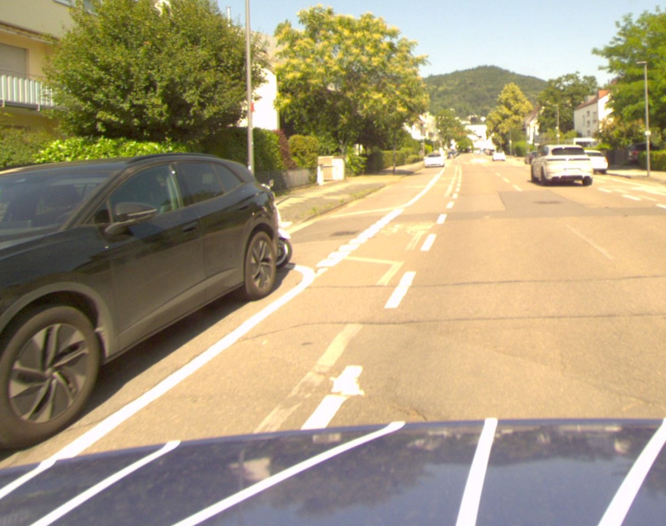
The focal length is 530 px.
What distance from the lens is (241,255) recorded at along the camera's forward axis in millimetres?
6110

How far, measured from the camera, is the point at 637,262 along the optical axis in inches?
274

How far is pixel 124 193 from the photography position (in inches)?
186

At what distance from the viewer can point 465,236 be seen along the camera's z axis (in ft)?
30.9

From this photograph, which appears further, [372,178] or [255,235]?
[372,178]

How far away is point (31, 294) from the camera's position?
3757mm

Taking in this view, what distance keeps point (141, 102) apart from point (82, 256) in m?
10.7

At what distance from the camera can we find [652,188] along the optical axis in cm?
2052

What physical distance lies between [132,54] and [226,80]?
219 centimetres

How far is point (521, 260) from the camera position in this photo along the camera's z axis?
7.72 m

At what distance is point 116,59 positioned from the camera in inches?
543

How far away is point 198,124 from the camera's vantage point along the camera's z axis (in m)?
14.6

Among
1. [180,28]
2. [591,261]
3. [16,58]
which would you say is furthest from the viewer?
[16,58]

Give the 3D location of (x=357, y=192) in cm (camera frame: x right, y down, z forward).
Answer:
(107, -276, 2177)

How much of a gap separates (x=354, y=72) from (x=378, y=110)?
3478mm

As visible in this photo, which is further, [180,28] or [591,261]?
[180,28]

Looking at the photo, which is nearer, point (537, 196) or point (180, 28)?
point (180, 28)

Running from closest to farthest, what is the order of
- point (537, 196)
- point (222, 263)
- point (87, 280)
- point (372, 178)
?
point (87, 280) → point (222, 263) → point (537, 196) → point (372, 178)

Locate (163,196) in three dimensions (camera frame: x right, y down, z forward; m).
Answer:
(-1.37, -0.61, 5.21)

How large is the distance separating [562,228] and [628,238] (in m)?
1.77

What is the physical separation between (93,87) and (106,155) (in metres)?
1.66

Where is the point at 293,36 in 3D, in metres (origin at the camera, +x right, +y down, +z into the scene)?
(-2.30, -13.28, 31.56)

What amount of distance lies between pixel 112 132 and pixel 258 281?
10472mm
